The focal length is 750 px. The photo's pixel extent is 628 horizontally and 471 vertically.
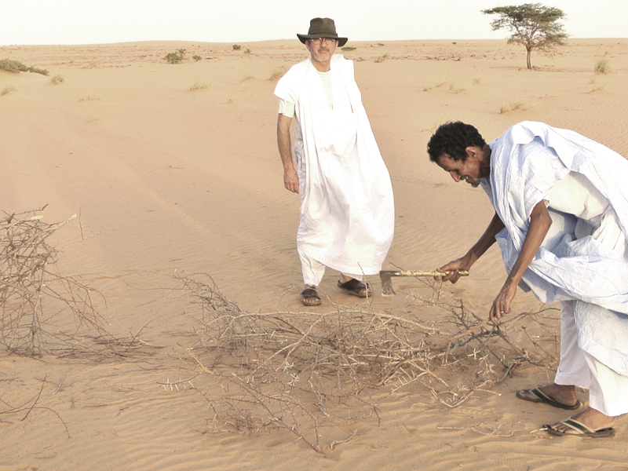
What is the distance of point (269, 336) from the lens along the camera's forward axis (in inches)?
171

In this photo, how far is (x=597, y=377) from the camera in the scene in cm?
306

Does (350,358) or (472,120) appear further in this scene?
(472,120)

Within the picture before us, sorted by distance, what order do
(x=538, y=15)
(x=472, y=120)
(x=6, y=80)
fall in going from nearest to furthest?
(x=472, y=120), (x=6, y=80), (x=538, y=15)

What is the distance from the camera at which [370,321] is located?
4080 mm

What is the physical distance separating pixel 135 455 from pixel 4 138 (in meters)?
12.1

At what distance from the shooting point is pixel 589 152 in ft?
9.66

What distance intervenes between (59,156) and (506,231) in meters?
10.7

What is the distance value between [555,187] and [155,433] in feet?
6.78

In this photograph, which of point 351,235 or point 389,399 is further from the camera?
point 351,235

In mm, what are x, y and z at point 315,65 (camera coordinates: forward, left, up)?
(5083, -9, 1155)

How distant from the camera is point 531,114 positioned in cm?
1645

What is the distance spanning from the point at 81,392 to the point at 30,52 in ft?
202

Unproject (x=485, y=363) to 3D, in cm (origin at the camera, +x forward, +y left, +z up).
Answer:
(399, -93, -69)

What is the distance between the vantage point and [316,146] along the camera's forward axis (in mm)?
5074

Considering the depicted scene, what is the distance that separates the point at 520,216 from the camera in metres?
3.00

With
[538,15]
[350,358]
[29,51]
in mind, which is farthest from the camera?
[29,51]

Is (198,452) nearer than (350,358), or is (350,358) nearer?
(198,452)

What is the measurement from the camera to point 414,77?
25.2 m

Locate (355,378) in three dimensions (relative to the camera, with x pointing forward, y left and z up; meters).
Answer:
(3.75, -0.21, -0.72)

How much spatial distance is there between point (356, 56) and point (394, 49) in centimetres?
1451

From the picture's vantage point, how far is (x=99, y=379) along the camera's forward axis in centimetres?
400

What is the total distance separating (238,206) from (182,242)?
1.75 metres
